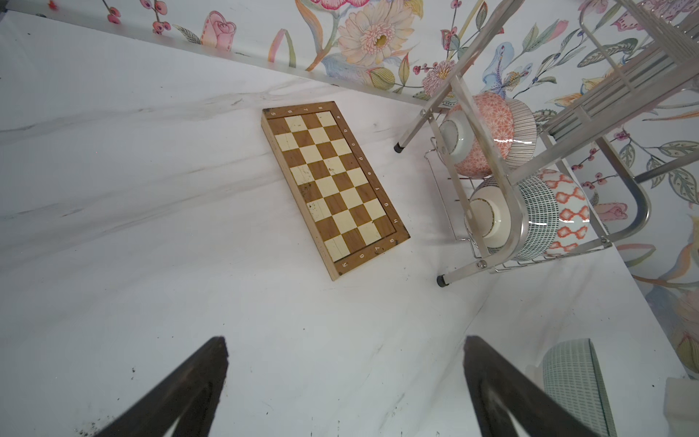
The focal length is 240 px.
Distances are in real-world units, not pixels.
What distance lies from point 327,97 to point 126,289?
14.95 inches

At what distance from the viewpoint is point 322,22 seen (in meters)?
0.42

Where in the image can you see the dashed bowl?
[537,212]

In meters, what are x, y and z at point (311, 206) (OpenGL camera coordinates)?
(-0.043, 0.006, -0.307)

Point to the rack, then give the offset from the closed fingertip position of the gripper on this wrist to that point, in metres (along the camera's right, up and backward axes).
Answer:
(516,219), offset (0.180, 0.043, -0.164)

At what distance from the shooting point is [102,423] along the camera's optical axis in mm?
198

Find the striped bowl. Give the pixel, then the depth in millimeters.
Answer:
(525, 128), 344 millimeters

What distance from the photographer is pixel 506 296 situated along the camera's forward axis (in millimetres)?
401

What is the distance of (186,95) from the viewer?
0.35 metres

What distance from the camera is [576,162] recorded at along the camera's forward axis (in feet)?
2.36

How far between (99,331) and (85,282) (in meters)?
0.04

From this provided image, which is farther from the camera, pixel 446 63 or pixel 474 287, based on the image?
pixel 446 63

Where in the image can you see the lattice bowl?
(570, 212)

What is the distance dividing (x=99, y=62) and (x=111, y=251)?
248 millimetres

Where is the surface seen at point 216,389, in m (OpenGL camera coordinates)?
(-0.046, -0.059, -0.088)

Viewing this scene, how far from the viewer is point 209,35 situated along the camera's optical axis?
41.1cm

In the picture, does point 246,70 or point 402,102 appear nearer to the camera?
point 246,70

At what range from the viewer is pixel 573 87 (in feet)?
2.08

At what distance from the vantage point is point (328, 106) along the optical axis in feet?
1.29

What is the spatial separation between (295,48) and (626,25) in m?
0.69

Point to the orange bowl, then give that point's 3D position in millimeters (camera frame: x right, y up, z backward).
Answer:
(488, 124), at (185, 106, -319)

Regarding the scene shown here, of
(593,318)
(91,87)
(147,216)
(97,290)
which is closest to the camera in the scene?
(97,290)
